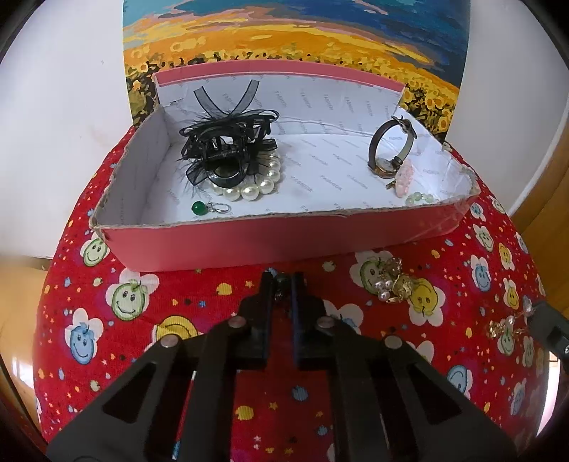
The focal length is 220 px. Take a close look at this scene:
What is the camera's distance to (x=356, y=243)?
5.13 inches

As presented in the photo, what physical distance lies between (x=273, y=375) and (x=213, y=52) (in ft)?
0.974

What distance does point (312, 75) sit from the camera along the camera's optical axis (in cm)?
18.1

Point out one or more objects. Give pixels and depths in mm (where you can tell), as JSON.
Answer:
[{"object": "white pearl bracelet", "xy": [249, 190]}, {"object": "small dark metallic trinket", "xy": [282, 284], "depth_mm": 119}]

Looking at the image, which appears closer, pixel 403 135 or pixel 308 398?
pixel 308 398

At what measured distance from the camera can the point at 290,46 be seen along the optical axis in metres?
0.185

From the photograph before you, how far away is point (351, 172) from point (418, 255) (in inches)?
3.84

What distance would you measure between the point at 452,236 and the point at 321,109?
0.193 meters

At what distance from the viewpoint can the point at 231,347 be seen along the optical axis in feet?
0.226

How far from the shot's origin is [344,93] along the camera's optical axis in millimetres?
201

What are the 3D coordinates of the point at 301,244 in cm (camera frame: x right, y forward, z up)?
(1.1, 11.8, -1.0)

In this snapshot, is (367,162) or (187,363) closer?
(187,363)

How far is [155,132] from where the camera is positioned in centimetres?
17.1

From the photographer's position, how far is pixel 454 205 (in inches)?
4.63

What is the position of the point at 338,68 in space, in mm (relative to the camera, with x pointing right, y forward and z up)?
(59, 174, 161)

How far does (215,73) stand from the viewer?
163mm

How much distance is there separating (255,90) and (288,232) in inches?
6.25

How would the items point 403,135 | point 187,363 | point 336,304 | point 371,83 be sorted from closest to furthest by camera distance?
point 187,363 < point 336,304 < point 371,83 < point 403,135
